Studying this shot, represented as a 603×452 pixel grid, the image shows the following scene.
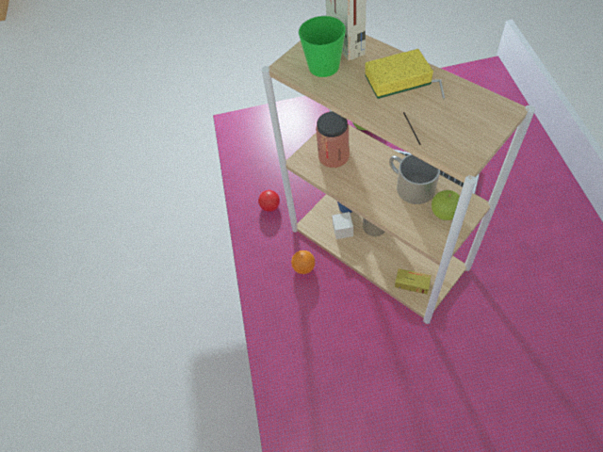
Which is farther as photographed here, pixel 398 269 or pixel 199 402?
pixel 199 402

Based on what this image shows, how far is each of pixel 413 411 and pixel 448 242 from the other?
47.6 centimetres

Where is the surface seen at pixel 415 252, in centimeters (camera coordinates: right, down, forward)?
(31.9, 7.6, 144.8)

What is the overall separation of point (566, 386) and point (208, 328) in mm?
1427

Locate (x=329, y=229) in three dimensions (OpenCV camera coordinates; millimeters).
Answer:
(82, 10, 1514)

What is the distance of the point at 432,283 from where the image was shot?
139.3 centimetres

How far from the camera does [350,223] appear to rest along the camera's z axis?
1458mm

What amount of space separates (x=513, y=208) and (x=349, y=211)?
0.485 m

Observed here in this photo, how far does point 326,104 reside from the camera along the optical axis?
3.195ft

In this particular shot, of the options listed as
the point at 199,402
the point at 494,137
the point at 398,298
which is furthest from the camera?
the point at 199,402

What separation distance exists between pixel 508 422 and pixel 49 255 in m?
2.155

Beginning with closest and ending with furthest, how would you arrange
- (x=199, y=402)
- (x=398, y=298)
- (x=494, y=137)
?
(x=494, y=137)
(x=398, y=298)
(x=199, y=402)

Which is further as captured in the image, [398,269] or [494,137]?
[398,269]

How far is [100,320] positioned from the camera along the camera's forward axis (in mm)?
2280

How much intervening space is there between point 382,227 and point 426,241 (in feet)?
0.338

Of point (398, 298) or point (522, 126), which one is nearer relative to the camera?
point (522, 126)

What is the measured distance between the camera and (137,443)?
1.988 meters

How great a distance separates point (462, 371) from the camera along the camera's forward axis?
50.29 inches

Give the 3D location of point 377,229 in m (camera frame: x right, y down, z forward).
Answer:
(0.214, 0.009, 1.453)

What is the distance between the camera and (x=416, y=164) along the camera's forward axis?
1.193m

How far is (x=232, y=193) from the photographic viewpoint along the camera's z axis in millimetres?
1636

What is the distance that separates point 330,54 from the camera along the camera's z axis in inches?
37.30

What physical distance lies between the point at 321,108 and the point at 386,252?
24.40 inches
